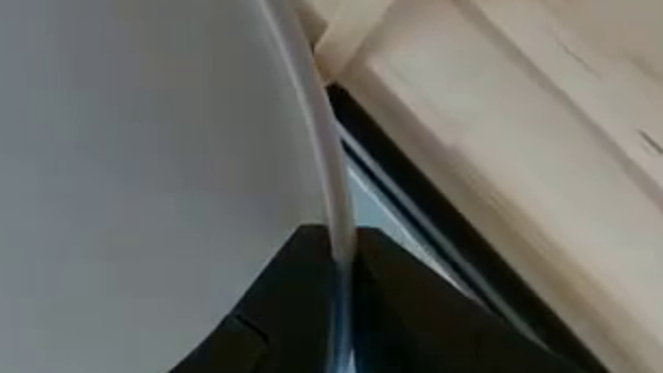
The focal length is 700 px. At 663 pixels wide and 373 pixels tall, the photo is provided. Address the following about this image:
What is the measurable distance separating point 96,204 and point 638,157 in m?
0.241

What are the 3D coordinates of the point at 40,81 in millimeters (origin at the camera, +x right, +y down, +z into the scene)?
(-55, -20, 127)

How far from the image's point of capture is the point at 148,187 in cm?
12.8

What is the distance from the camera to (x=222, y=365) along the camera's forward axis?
0.064m

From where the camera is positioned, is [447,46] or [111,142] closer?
[111,142]

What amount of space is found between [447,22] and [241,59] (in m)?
0.238

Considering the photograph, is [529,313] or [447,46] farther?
[529,313]

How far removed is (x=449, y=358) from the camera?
6.8 centimetres

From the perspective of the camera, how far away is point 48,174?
13.5 centimetres

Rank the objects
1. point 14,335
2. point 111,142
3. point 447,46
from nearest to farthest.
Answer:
point 111,142
point 14,335
point 447,46

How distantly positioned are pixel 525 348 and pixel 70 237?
9.9cm

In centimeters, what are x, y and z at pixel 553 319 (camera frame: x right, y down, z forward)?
(11.2, 6.7, 37.1)

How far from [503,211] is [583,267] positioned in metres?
0.045

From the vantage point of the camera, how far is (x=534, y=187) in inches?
13.46

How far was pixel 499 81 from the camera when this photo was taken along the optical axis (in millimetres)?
326

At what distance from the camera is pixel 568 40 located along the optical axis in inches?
11.61

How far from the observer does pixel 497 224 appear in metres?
0.368

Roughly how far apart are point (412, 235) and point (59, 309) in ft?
0.881

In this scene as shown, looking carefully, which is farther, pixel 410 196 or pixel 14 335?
pixel 410 196

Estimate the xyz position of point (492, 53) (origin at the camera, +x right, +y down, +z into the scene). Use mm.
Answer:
(73, -61, 322)

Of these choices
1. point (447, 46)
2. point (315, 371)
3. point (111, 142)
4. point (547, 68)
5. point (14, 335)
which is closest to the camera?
point (315, 371)

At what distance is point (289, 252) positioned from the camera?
9.3cm
